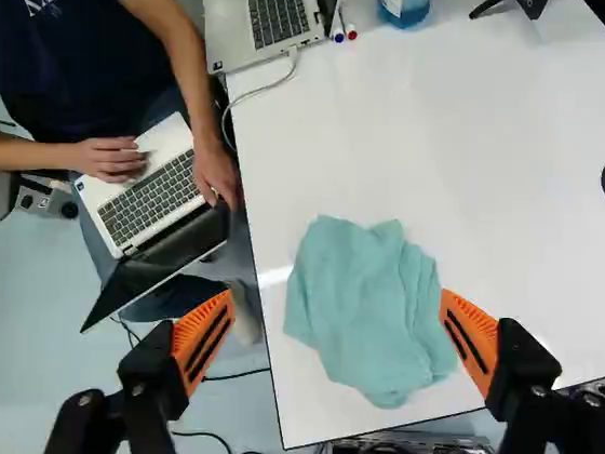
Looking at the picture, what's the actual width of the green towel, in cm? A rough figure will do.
22
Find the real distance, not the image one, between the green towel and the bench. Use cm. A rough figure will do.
25
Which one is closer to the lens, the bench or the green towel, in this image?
green towel
